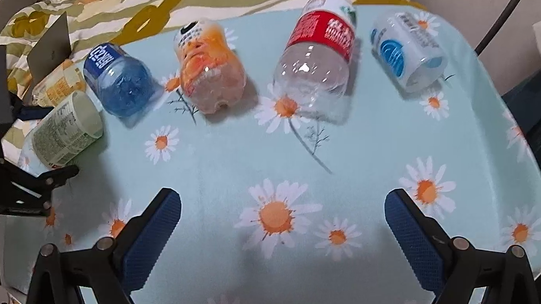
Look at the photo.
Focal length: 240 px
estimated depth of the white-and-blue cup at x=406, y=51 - 19.8 cm
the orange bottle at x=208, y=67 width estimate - 5.5 cm
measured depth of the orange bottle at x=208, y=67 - 18.6 cm
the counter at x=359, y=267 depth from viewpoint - 15.7 cm
